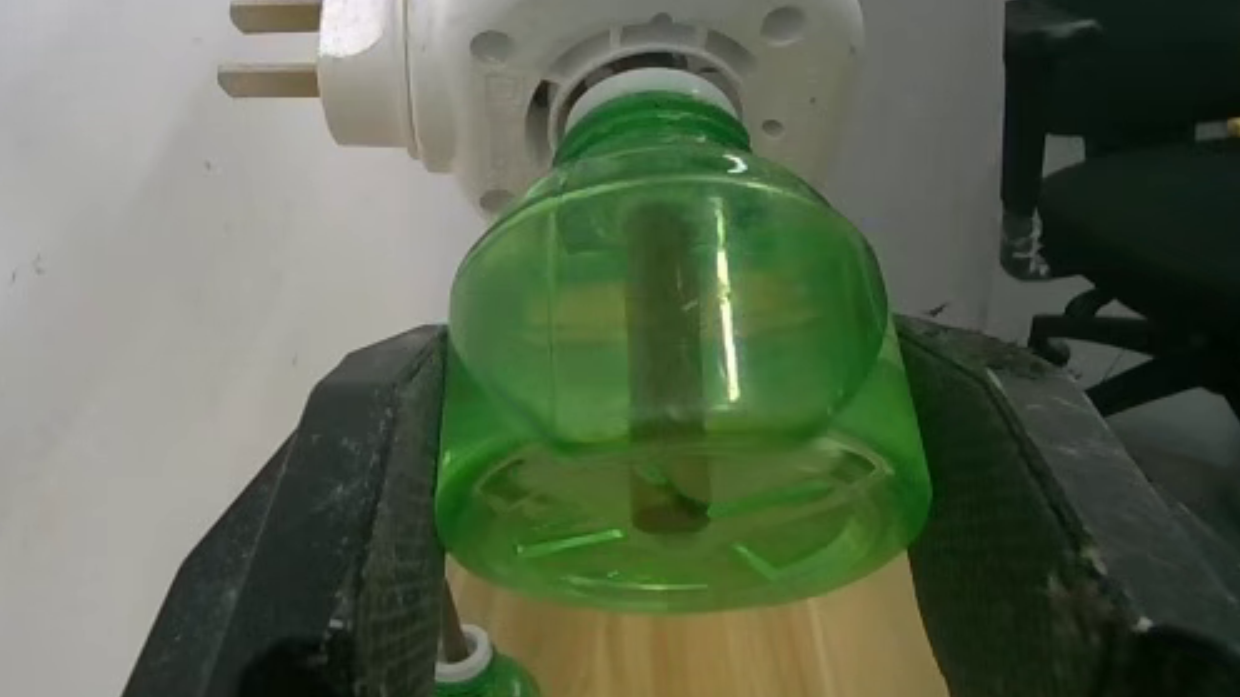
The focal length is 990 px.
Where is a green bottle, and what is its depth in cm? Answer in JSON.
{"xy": [678, 415], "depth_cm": 7.4}
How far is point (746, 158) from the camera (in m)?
0.09
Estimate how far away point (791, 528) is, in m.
0.09
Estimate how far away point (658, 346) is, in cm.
7.8
